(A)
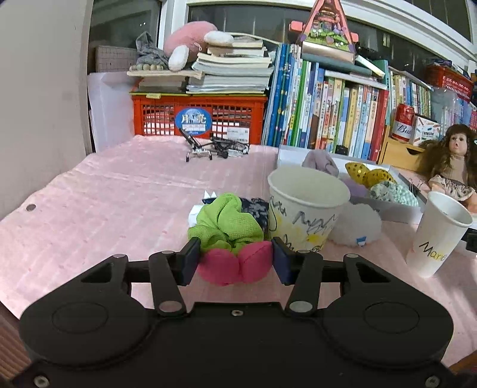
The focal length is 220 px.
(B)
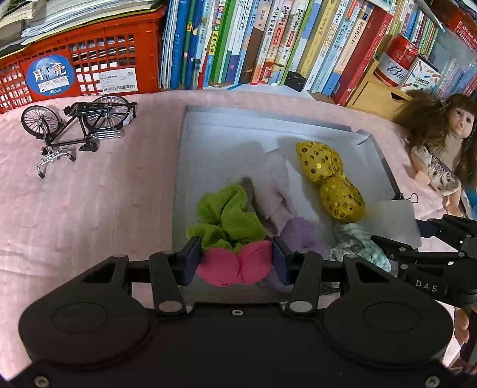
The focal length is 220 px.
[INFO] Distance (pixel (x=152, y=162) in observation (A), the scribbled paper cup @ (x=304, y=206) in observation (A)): 0.365 meters
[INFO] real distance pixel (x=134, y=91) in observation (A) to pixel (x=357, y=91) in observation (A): 0.645 meters
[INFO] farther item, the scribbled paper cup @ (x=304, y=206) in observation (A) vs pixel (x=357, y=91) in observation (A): pixel (x=357, y=91) in observation (A)
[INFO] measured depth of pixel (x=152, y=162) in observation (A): 0.442 meters
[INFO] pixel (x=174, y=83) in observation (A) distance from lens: 0.546 meters
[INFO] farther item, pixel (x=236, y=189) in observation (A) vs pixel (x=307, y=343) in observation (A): pixel (x=236, y=189) in observation (A)
